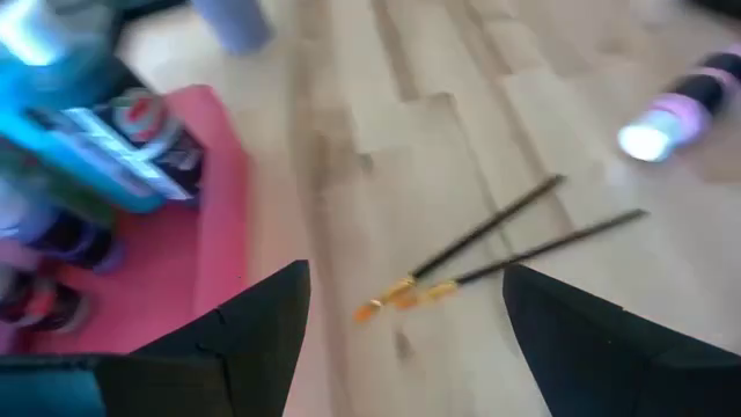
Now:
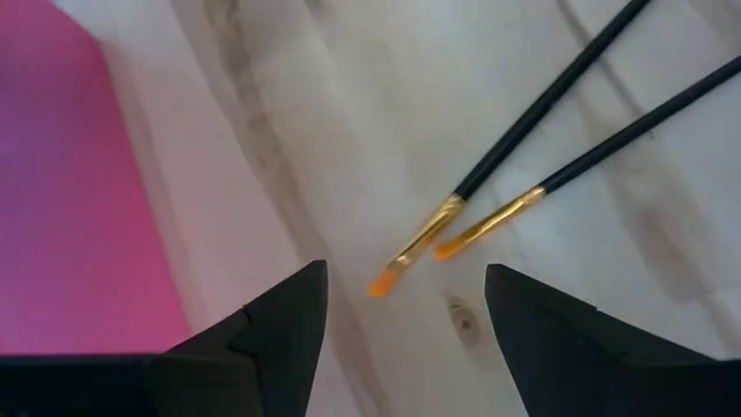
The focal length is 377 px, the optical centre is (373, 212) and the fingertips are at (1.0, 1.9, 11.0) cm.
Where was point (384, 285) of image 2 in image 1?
[363, 314]
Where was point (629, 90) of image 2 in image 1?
[510, 244]
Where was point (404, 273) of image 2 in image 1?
[377, 313]
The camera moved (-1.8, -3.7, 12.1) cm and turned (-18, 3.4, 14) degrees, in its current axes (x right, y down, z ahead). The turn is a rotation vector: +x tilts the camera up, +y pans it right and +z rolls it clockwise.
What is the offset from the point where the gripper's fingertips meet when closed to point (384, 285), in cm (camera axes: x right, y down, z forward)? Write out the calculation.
In image 1: (363, 314)
Lens distortion: small
Corrected for the turn = (363, 314) rotated by (18, -3.4, -14) degrees = (351, 196)
Shift in y = 196 - 285 = -89 px
Pixels from centre = 196 - 212 = -16 px
Depth = (focal length · move down - pixels from centre · move ahead) / shift = (377 · (-3.7) - (-16) · 12.1) / (-89) = (-1394.9 - (-193.6)) / (-89) = -1201.3 / (-89) = 13.5 cm
Right of the camera = (x - centre x) · depth / focal length = (384 - 373) · 13.5 / 377 = 0.4 cm
Down from the camera = (y - centre y) · depth / focal length = (285 - 212) · 13.5 / 377 = 2.6 cm
From the fingertips = (right, down, depth) - fingertips = (0.4, 2.6, 13.5) - (1.0, 1.9, 11.0) = (-0.6, 0.7, 2.5) cm
Would closing now pinch that exact spot? no
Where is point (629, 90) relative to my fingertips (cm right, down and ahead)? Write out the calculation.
In image 1: (510, 244)
Lens distortion: small
Corrected for the turn = (510, 244) rotated by (18, -3.4, -14) degrees = (479, 93)
Shift in x = 479 - 629 = -150 px
Pixels from centre = 479 - 373 = 106 px
Depth = (focal length · move right - pixels from centre · move ahead) / shift = (377 · (-1.8) - 106 · 12.1) / (-150) = (-678.6 - 1282.6) / (-150) = -1961.2 / (-150) = 13.1 cm
Right of the camera = (x - centre x) · depth / focal length = (629 - 373) · 13.1 / 377 = 8.9 cm
Down from the camera = (y - centre y) · depth / focal length = (90 - 212) · 13.1 / 377 = -4.2 cm
From the fingertips = (right, down, depth) - fingertips = (8.9, -4.2, 13.1) - (1.0, 1.9, 11.0) = (7.9, -6.1, 2.1) cm
Would closing now pinch that exact spot? no
